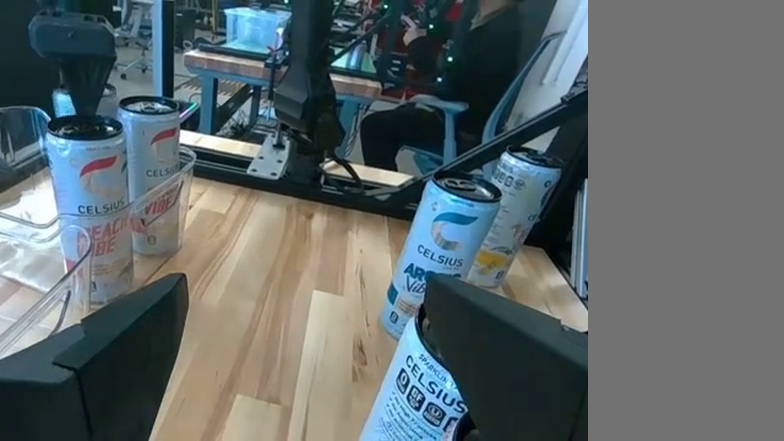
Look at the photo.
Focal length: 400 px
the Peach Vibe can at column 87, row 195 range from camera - 11.4 in
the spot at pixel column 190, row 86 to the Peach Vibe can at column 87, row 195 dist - 142.8 in
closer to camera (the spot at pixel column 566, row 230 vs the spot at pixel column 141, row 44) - the spot at pixel column 566, row 230
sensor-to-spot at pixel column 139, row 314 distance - 3.0 in
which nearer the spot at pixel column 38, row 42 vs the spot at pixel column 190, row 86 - the spot at pixel column 38, row 42
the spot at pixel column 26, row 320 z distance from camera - 8.1 in
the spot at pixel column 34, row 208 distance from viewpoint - 18.3 in
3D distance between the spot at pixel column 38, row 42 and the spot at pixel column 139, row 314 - 10.8 in
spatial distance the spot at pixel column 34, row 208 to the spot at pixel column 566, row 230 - 27.2 in
